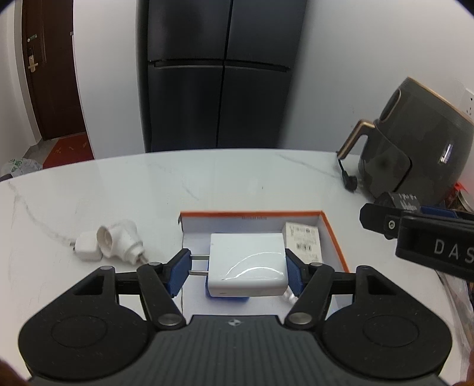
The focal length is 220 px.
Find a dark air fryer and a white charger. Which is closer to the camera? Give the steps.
Dark air fryer: at (412, 148), depth ≈ 33.8 cm
White charger: at (247, 264), depth ≈ 12.9 cm
Compare the depths: 12.9 < 33.8
Closer to the camera: white charger
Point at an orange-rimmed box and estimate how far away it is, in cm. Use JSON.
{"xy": [331, 236], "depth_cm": 32.9}
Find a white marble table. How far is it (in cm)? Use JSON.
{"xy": [207, 181], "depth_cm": 45.3}
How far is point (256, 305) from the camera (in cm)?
28.2
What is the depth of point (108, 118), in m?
1.030
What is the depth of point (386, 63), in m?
0.558
